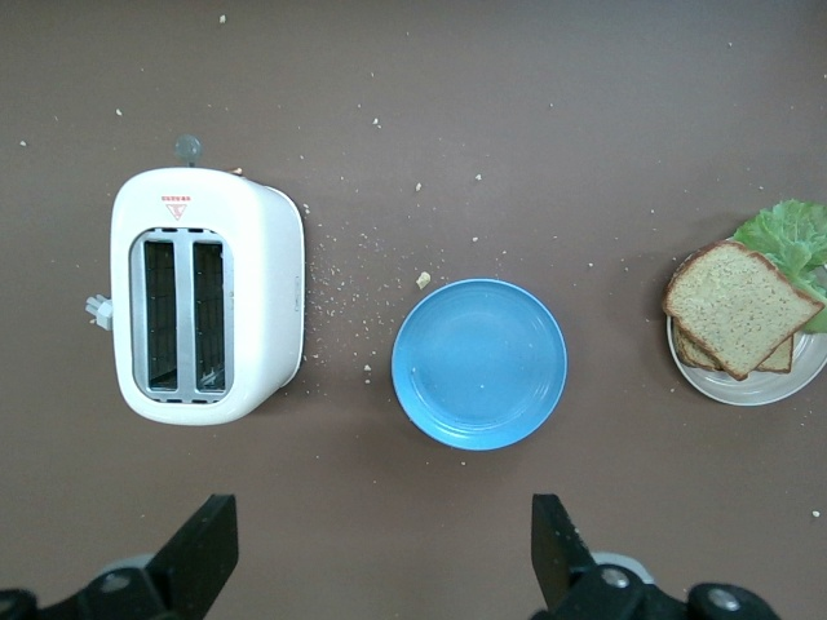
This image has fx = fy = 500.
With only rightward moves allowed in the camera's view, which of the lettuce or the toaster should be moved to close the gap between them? the toaster
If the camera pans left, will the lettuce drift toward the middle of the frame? no
